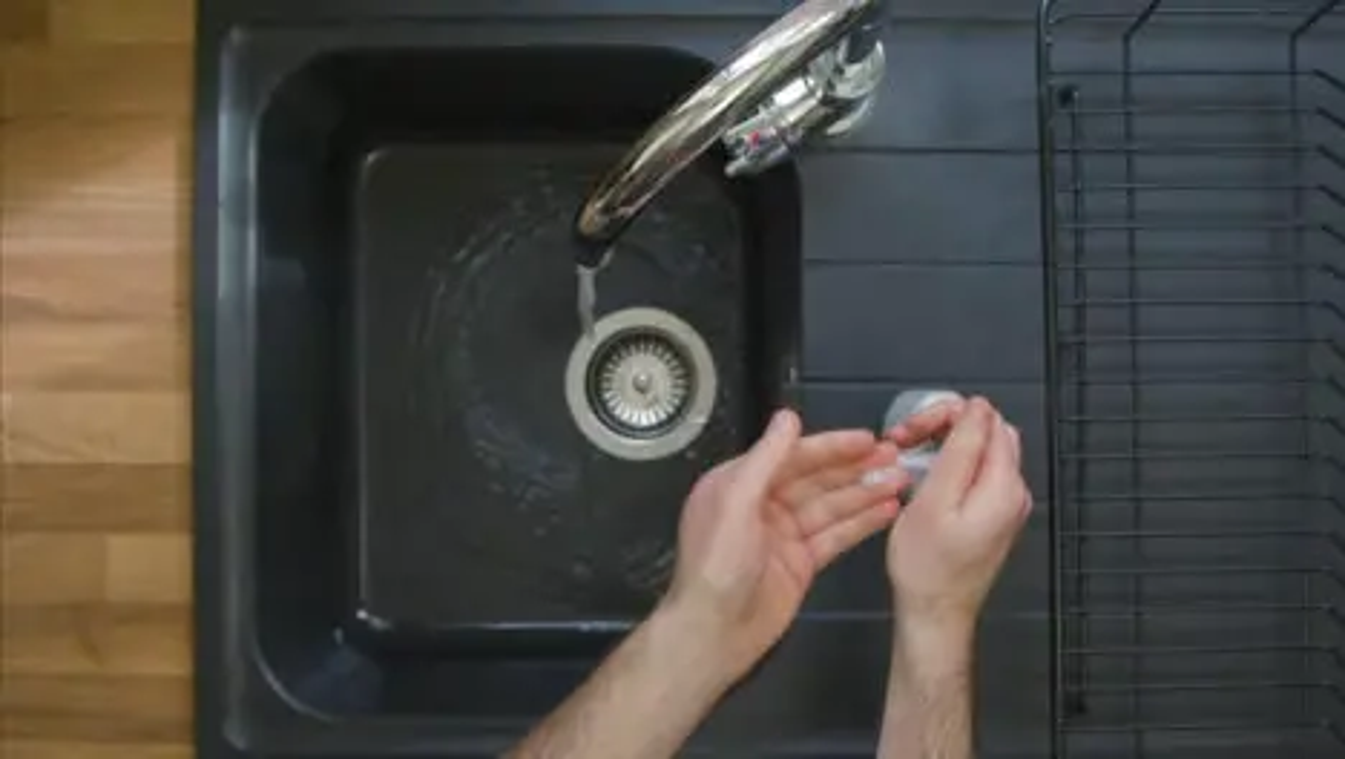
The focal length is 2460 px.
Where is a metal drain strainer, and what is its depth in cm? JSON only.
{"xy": [642, 383], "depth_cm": 177.2}
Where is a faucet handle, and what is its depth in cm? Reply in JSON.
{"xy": [806, 110], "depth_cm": 156.9}
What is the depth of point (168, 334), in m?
1.65
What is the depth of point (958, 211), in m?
1.66
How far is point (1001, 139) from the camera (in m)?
1.66
